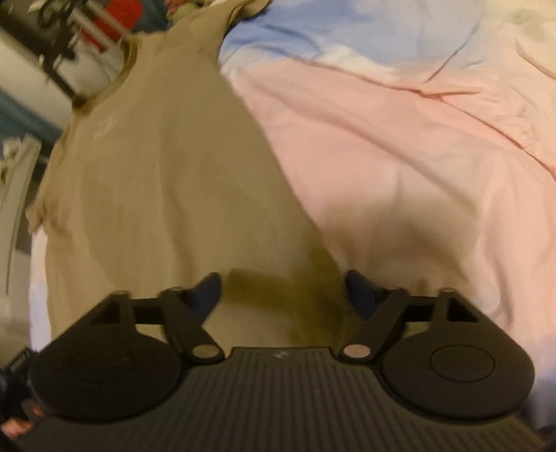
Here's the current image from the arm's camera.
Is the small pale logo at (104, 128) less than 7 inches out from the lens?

no

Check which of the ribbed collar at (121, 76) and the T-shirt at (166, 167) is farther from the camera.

the ribbed collar

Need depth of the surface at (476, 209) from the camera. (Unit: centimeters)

12 centimeters

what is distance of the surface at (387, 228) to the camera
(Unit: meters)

0.15 meters

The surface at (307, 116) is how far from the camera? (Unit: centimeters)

20 centimeters

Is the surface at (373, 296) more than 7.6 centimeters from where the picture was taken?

yes

